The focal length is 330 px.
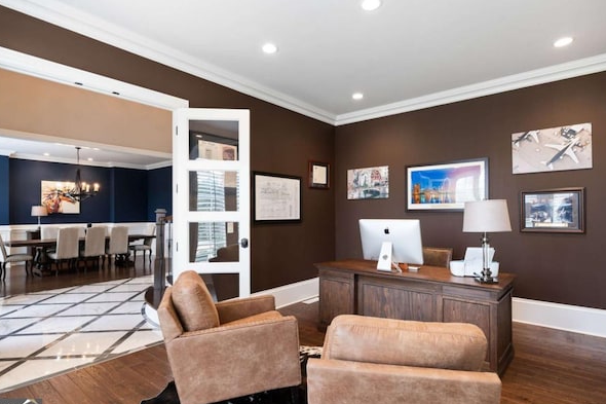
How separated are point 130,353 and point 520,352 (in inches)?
139

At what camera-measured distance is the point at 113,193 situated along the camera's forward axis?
32.1 ft

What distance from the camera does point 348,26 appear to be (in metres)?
2.80

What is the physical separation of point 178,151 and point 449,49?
2.89 meters

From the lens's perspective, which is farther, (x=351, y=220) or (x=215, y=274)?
(x=351, y=220)

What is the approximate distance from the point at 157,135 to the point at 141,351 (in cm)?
447

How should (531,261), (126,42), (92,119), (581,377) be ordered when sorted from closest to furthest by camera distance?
(581,377), (126,42), (531,261), (92,119)

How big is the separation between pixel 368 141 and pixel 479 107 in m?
1.60

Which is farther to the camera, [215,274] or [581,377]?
[215,274]

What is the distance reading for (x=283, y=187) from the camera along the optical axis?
4.61 metres

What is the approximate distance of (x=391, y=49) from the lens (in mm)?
3210

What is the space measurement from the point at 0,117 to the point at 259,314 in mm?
4629

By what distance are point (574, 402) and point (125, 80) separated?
429cm

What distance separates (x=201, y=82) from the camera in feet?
11.9

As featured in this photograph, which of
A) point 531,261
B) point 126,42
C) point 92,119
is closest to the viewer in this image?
point 126,42

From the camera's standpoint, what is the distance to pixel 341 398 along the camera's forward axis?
4.14 feet

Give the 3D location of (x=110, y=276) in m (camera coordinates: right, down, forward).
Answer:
(-3.92, 1.50, 6.66)

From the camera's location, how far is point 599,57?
10.8 ft

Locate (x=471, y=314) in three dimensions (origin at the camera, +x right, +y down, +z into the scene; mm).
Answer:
(1303, 863, 2506)

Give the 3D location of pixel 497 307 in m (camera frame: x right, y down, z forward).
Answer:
(1.46, 0.79, 2.43)

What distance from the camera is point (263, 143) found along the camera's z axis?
4.36 meters

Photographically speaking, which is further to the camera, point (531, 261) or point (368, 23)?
point (531, 261)

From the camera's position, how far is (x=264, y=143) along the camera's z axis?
4.37 meters
